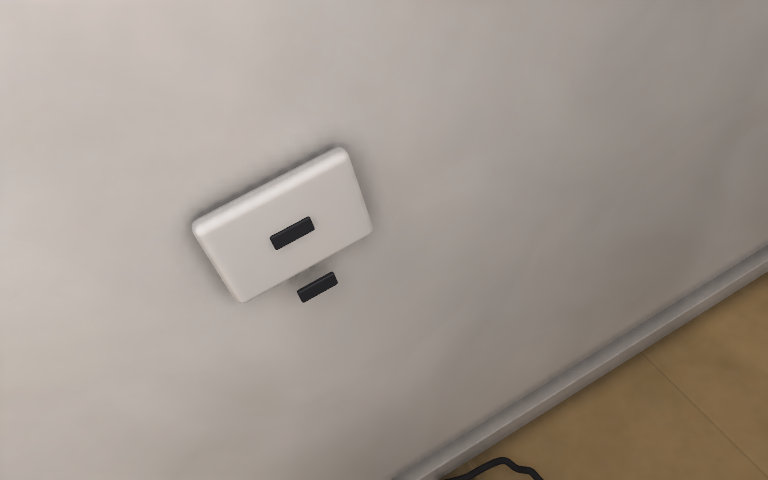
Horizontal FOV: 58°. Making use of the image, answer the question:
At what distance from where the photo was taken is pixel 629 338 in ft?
5.46

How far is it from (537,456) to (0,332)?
3.832 feet

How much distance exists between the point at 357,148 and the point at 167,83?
27.2 centimetres

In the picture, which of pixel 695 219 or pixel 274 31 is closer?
pixel 274 31

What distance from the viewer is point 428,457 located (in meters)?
1.57

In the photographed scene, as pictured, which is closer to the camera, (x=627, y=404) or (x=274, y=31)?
(x=274, y=31)

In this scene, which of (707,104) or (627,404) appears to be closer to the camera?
(707,104)

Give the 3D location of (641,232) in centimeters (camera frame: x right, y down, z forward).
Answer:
(52.7, -1.5, 141.9)

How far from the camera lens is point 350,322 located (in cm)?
114.9

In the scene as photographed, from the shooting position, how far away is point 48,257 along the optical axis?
2.657 ft

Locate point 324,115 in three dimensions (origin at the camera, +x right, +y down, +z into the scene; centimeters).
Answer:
(-7.5, -15.7, 87.2)

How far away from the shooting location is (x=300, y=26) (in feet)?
2.57

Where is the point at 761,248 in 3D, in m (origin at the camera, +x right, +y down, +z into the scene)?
(0.953, 0.021, 1.749)

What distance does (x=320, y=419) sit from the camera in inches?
50.40

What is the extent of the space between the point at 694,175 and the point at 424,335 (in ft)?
2.08

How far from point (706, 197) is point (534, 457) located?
2.254 feet

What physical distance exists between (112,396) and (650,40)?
3.178 ft

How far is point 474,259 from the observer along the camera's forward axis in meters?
1.21

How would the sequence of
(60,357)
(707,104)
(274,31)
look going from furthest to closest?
(707,104)
(60,357)
(274,31)

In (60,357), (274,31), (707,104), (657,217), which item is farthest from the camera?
(657,217)

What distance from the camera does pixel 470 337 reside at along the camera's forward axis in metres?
1.35

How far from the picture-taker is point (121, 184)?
31.39 inches

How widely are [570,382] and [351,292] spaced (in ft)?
2.47
